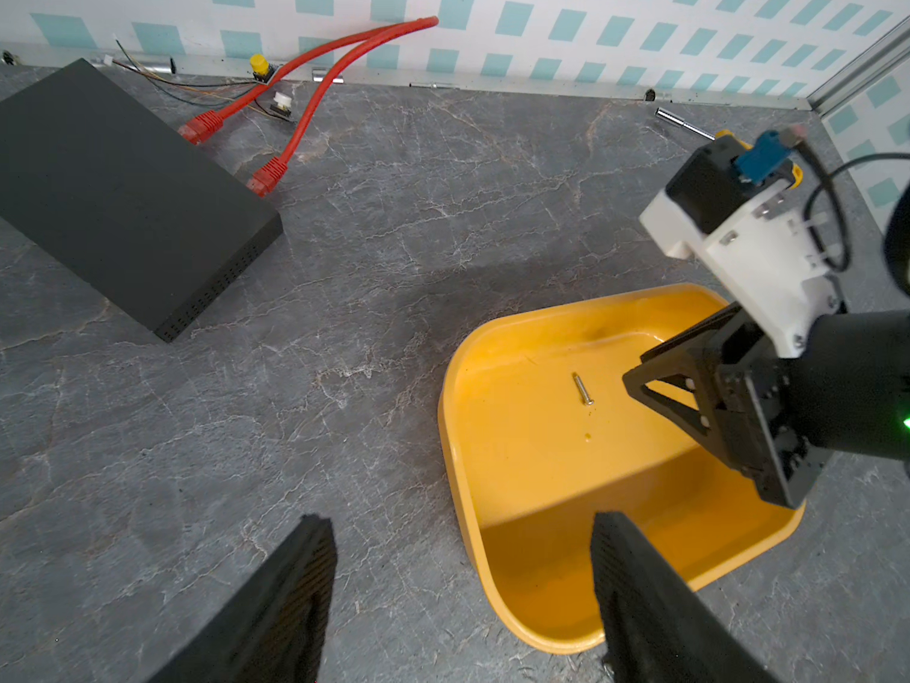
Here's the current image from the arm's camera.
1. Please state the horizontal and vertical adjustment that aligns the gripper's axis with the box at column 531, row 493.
5.1 centimeters to the right, 14.2 centimeters down
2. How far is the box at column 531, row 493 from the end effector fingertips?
20.1 centimeters
